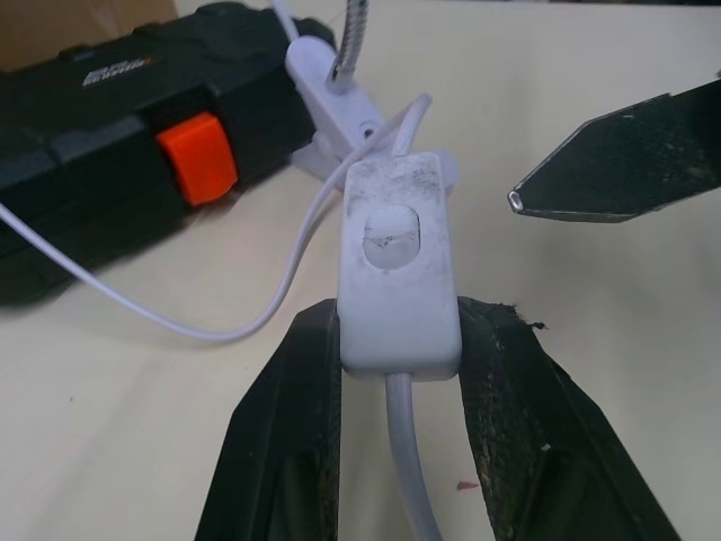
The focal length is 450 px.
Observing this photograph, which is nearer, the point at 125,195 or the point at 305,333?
the point at 305,333

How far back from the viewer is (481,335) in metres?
0.080

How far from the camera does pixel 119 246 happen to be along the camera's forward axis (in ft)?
0.703

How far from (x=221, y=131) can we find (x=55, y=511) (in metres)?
0.169

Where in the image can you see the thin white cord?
(223,335)

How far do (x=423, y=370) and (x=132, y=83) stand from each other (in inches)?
8.11

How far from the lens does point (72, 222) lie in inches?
7.44

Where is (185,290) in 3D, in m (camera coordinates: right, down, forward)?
(-0.085, 0.009, 0.215)

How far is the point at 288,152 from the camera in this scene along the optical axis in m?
0.258

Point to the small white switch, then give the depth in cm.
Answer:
(399, 264), 9.6 cm

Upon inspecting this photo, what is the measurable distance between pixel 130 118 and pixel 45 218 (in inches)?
2.12

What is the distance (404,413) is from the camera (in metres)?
0.089

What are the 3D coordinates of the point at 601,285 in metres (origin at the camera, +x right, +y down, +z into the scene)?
(0.108, 0.006, 0.199)

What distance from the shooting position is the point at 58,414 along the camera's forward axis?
6.78 inches

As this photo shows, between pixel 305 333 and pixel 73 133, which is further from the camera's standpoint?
pixel 73 133

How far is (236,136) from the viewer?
0.224m

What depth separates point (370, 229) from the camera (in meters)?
0.102

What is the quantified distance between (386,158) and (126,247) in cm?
16.1

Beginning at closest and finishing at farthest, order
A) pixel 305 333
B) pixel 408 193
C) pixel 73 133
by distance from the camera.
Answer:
pixel 305 333
pixel 408 193
pixel 73 133
